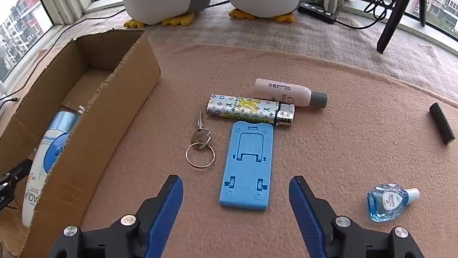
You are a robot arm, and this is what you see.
In the real world, how wide is the pink bottle @ <289, 92>? No need to be exact.
=> 2cm, roughly.
Hey, which is nearer the camera, the small blue dropper bottle @ <388, 200> or the box?
=> Closer: the small blue dropper bottle
how big is the patterned lighter lengthwise
No need to be exact.
=> That's around 8cm.
Guess the length of the pink bottle @ <289, 92>. No need to be exact.
=> Best guess, 7cm.
How far would I have to move to get from the pink bottle @ <289, 92> to the patterned lighter @ <248, 108> in a straight line? No need to be exact.
=> Somewhere around 4cm.
From the blue phone stand @ <248, 164>, how far is the small blue dropper bottle @ <388, 200>? No need to be exact.
=> Looks like 12cm.
depth of the blue phone stand
No need to be exact.
=> It's about 17cm away.
